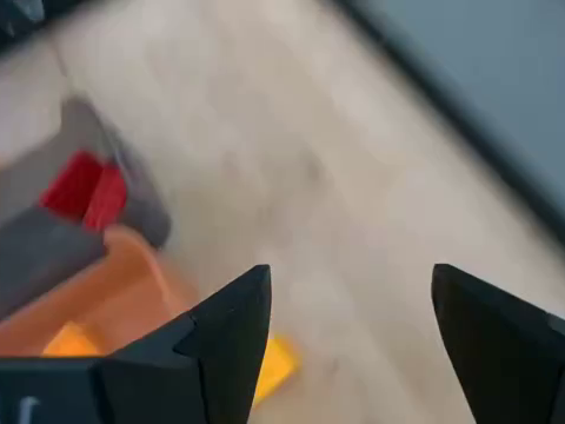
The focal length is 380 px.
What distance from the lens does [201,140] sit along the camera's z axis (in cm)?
39.1

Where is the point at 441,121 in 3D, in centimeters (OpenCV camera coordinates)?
(14.4, -8.1, 33.3)

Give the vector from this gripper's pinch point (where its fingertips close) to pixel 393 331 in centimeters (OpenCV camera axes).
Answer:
(6.6, 7.3, 17.9)

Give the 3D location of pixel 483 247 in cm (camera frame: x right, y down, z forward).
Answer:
(15.9, 2.9, 28.9)

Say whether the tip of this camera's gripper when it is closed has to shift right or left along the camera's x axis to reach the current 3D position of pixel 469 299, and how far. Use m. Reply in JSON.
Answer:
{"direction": "right", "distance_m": 0.021}

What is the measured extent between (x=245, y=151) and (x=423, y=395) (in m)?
0.259

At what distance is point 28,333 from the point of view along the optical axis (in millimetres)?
331

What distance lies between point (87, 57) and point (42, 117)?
0.287 feet

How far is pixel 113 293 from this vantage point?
34.1cm

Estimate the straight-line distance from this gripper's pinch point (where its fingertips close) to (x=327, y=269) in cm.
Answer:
21.1

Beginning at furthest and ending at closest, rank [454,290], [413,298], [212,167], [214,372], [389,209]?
[212,167] > [389,209] > [413,298] > [454,290] > [214,372]

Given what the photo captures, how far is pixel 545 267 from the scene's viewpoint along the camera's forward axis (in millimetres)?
273

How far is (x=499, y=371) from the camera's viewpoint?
70 mm

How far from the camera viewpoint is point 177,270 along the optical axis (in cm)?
35.0

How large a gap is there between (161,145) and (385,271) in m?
0.256

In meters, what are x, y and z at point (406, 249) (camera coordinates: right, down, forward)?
(0.102, 0.030, 0.305)

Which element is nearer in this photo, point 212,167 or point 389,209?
point 389,209

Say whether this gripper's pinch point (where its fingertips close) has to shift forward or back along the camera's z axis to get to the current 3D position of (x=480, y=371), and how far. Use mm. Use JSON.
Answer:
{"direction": "back", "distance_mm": 31}

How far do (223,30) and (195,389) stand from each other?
0.444m

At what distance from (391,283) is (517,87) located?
210 mm

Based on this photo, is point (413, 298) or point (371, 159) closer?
point (413, 298)

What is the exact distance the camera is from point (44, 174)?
382 mm

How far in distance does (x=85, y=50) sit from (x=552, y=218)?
20.67 inches

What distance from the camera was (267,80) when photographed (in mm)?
396

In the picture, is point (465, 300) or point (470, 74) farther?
point (470, 74)

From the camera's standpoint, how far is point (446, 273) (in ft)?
0.308

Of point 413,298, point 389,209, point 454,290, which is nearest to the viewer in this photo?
point 454,290
